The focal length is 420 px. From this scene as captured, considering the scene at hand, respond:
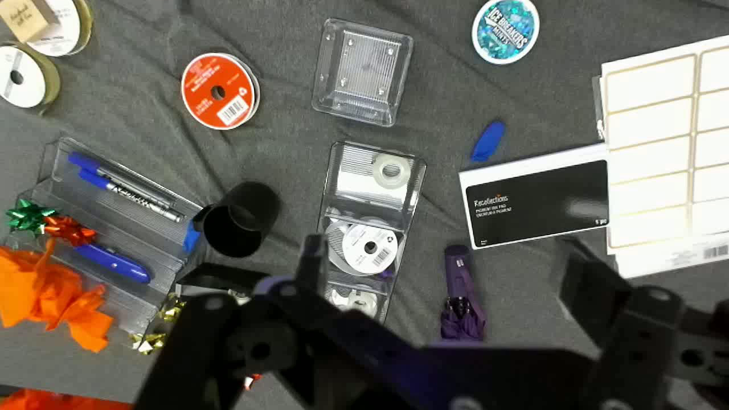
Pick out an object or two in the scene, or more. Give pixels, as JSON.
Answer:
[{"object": "long clear container", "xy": [154, 230]}]

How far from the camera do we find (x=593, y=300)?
13.3cm

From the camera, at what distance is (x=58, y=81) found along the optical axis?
1.947 ft

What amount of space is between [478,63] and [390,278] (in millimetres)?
349

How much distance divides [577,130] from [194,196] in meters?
0.567

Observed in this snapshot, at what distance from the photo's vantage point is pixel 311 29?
0.544 meters

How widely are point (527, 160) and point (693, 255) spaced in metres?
0.301

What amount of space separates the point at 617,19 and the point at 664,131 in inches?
6.46

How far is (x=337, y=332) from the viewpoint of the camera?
0.297 feet

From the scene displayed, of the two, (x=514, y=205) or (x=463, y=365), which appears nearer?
(x=463, y=365)

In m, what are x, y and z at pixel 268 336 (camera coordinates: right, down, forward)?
(-0.026, 0.035, 0.112)

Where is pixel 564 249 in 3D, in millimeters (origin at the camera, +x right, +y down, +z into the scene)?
(74, 16, 155)

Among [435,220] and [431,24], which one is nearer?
[431,24]

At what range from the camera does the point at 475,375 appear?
8.5cm

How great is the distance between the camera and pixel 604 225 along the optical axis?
0.616 meters

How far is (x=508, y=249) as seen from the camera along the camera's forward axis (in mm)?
651

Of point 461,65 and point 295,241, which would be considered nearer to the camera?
point 461,65

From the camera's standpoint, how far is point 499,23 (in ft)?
1.664
